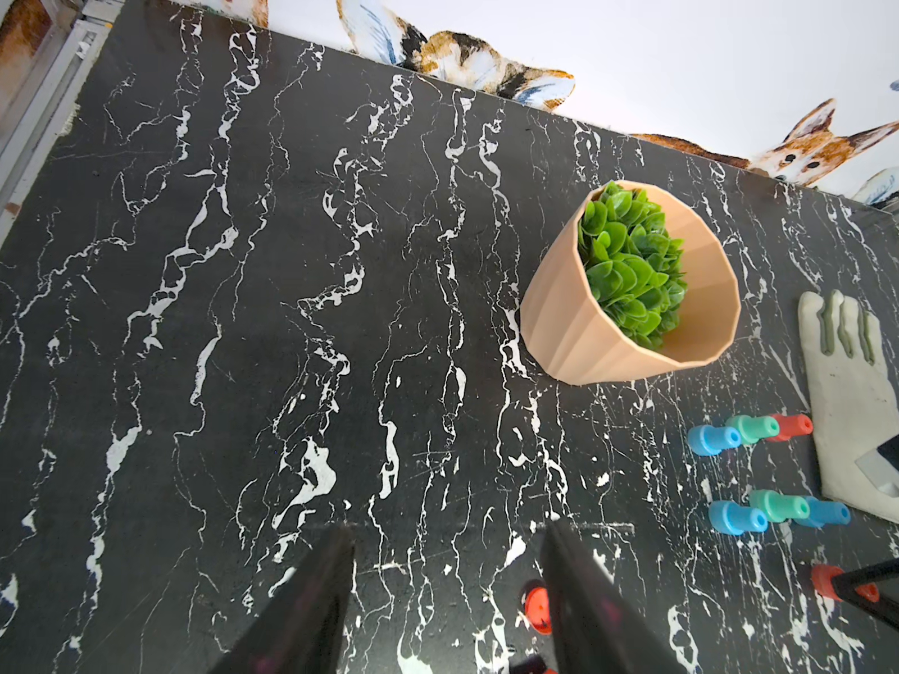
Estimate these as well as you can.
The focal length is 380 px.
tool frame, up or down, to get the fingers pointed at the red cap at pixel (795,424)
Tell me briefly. The gripper should go down.
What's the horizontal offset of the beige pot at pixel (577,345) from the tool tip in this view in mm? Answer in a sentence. Lining my fingers up with the beige pot takes a sideways move of 90 mm to the right.
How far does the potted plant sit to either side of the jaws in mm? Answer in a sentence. I need to move sideways to line up with the potted plant, and the move is 113 mm to the right.
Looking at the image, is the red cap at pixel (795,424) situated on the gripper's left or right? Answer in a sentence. For alignment with the red cap at pixel (795,424), the direction of travel is right.
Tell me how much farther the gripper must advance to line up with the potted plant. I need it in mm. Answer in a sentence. The fingertips would come level with the potted plant after a forward move of 168 mm.
